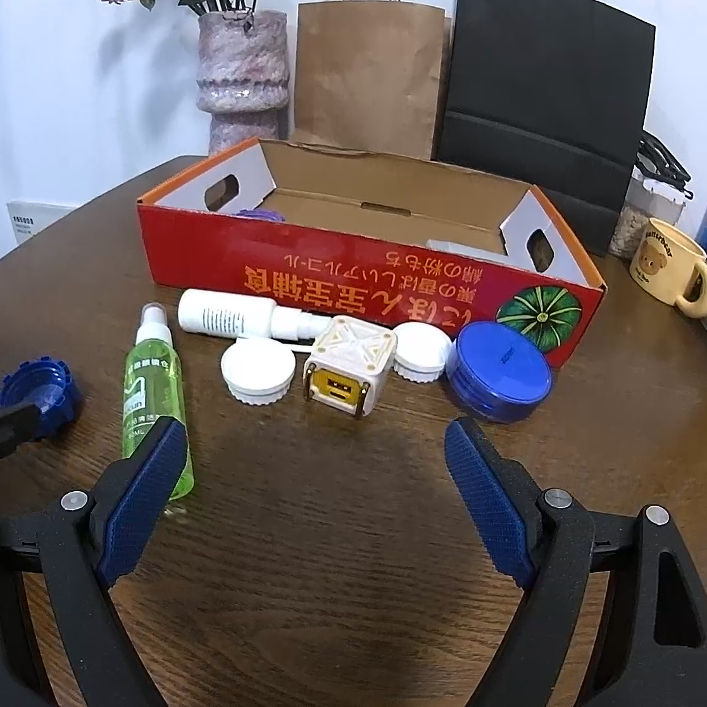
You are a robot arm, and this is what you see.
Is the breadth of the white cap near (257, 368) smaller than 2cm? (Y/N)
N
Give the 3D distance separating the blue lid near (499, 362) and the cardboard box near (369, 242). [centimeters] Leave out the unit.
10.2
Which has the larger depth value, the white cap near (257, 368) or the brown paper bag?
brown paper bag
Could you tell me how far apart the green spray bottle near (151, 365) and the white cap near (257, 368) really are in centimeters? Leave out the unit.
5.8
